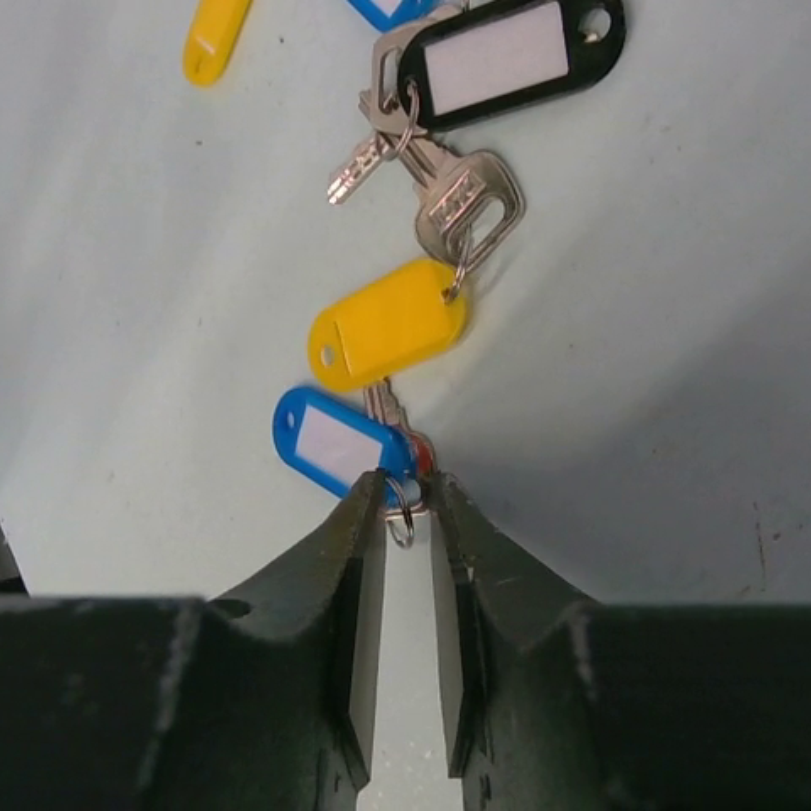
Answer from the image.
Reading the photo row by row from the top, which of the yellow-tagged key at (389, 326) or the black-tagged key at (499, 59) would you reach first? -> The black-tagged key.
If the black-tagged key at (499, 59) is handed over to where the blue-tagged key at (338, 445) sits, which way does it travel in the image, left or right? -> Left.
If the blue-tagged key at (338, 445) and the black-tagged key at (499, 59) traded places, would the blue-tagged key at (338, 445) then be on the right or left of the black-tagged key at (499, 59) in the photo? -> Right.
